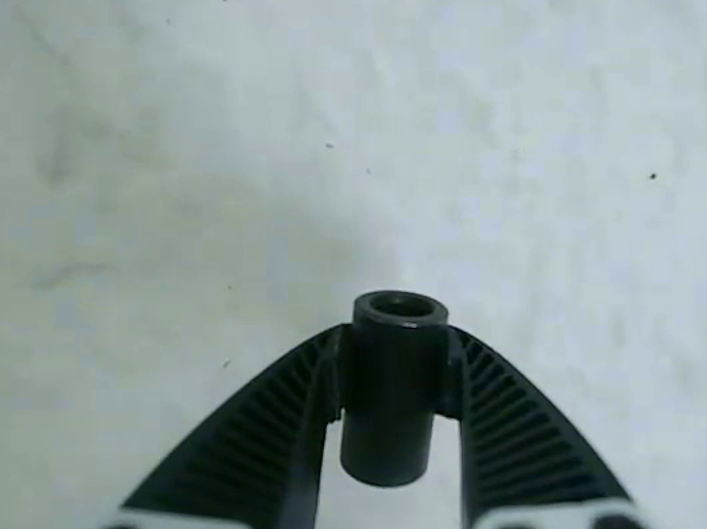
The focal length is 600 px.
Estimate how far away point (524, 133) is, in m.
0.140
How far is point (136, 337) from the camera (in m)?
0.155
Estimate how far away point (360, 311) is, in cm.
11.8
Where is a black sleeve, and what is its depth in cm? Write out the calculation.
Location: (392, 388)
Endpoints: (390, 486), (410, 293)
Span in the image = sqrt((410 - 390)**2 + (486 - 293)**2) = 194 px
Physical span ~ 4.0 cm
Distance = focal length * physical span / span in the image = 600 * 4.0 / 194 = 12.4 cm
